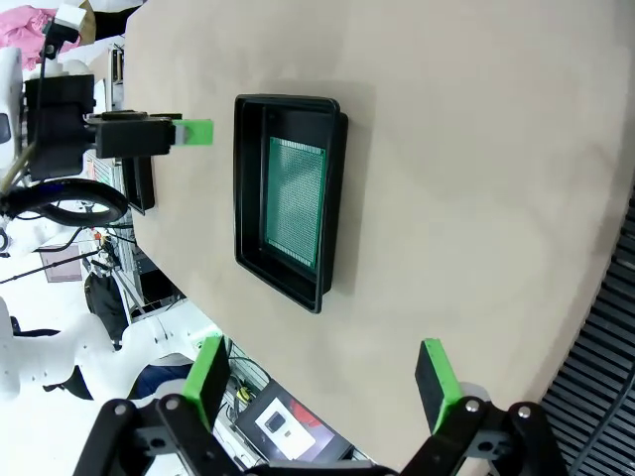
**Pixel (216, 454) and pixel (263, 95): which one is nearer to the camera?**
pixel (216, 454)

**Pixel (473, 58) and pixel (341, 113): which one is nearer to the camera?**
pixel (473, 58)

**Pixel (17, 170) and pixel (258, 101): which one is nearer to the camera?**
pixel (17, 170)

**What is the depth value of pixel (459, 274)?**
241 mm

